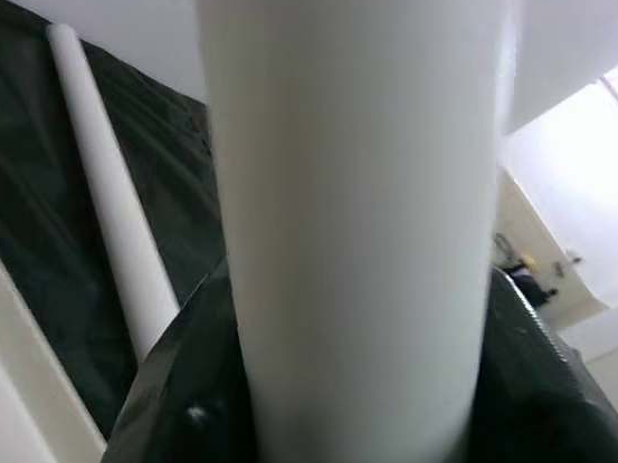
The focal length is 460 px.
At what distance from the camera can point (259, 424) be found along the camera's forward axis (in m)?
0.060

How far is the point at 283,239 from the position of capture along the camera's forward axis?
0.053m

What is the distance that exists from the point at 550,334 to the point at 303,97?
1.80 inches

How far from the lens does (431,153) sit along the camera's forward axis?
0.055m

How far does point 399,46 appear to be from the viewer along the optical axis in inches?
2.05

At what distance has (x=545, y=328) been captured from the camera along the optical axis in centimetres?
6.2

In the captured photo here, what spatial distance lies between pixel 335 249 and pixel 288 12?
28 millimetres

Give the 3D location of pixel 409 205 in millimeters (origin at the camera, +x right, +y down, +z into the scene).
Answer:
(12, -3, 53)

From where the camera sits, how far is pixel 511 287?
2.67 inches

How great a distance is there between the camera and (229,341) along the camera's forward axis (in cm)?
6.0

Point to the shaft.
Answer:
[355,227]

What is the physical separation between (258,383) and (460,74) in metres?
0.046

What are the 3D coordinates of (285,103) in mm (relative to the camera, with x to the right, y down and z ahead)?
(-3, -16, 55)

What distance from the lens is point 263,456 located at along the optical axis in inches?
2.44
